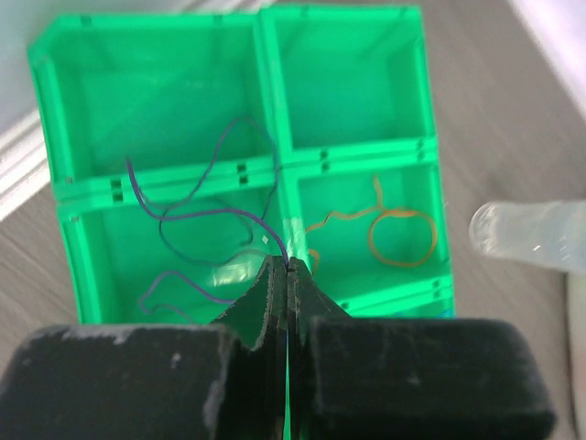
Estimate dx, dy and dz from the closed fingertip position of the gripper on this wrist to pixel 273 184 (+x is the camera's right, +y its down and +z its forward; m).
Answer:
(-0.013, -0.047, 0.131)

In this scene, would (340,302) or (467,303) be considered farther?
(467,303)

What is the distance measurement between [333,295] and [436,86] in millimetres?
264

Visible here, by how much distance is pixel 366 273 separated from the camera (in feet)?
1.20

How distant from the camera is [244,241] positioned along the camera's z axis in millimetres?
344

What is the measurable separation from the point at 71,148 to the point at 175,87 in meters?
0.11

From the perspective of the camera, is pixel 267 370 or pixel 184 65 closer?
pixel 267 370

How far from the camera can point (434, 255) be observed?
1.171 feet

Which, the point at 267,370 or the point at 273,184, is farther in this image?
the point at 273,184

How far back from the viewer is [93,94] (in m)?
0.31

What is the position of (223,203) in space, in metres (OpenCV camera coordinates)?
(-0.066, -0.017, 0.337)

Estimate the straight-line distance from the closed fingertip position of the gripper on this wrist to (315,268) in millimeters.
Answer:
210

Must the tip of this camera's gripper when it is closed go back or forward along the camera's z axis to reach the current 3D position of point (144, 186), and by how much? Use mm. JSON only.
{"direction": "forward", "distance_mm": 102}

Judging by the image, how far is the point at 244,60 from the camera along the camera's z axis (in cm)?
31.9

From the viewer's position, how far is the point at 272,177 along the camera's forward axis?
27.4 cm

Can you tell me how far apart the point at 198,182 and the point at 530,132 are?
0.40 m

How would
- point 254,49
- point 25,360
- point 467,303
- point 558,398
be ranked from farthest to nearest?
1. point 558,398
2. point 467,303
3. point 254,49
4. point 25,360

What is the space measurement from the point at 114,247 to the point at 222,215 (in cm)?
9.8

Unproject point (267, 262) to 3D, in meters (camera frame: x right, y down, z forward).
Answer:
(-0.010, 0.015, 0.136)

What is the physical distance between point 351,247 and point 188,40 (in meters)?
0.24

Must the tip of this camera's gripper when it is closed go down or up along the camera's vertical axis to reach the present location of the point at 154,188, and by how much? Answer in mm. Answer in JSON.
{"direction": "up", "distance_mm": 42}

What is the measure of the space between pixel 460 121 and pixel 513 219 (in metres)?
0.12

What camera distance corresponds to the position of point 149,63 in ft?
1.00

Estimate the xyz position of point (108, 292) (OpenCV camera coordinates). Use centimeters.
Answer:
(-15.4, 5.9, 29.7)

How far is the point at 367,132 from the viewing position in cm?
37.4

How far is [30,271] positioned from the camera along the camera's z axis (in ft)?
1.00

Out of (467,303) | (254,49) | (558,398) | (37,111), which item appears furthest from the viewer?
(558,398)
